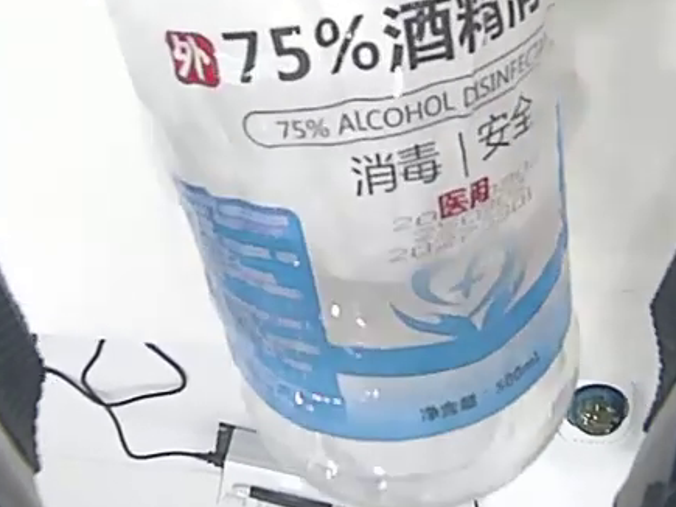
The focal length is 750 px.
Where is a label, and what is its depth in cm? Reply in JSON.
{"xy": [338, 55], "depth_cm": 8.8}
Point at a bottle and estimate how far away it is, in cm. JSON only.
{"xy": [414, 288], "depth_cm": 10.5}
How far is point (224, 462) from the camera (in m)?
1.238
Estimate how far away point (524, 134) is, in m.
0.103
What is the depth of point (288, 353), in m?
0.118
